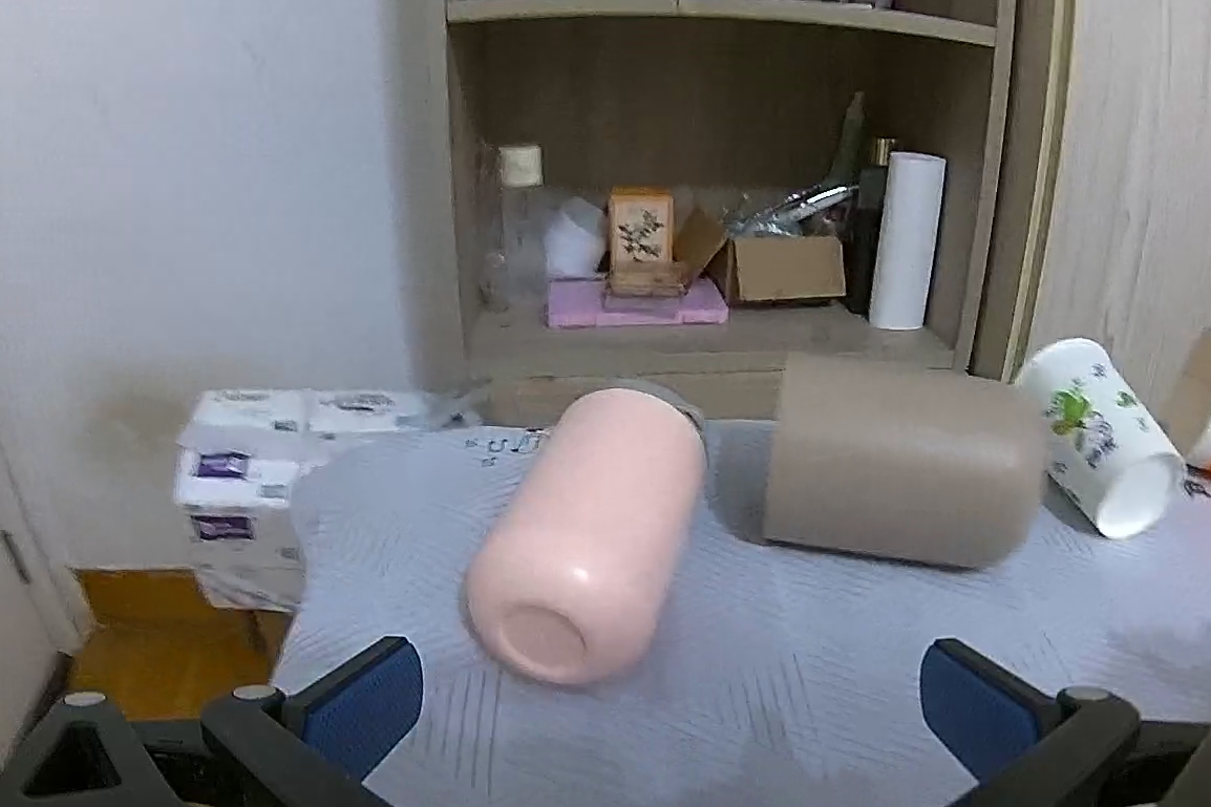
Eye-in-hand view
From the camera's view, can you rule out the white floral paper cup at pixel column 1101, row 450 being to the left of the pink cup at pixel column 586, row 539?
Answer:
yes
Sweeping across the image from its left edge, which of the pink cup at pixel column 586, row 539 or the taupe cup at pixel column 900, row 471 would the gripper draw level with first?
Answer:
the pink cup
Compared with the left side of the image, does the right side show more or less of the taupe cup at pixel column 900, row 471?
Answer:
more
